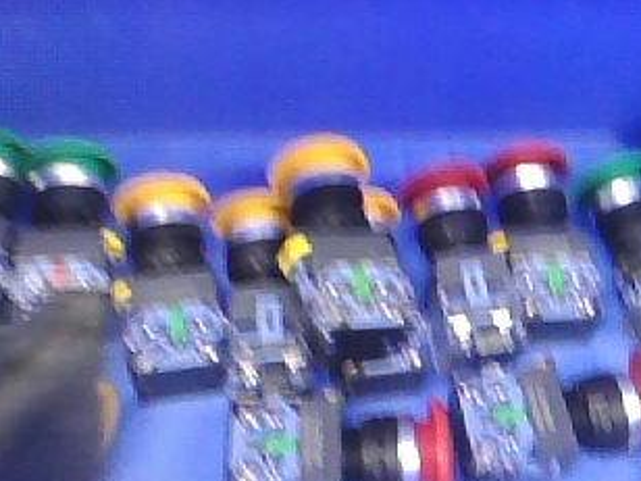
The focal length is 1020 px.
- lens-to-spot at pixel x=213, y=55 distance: 41.3 centimeters
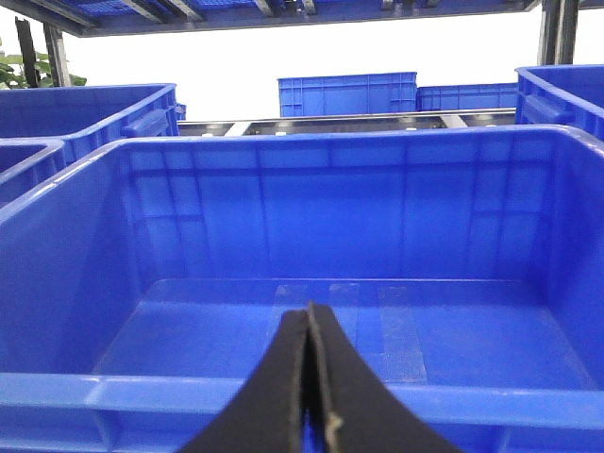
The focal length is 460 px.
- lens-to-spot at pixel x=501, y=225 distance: 45.3 centimeters
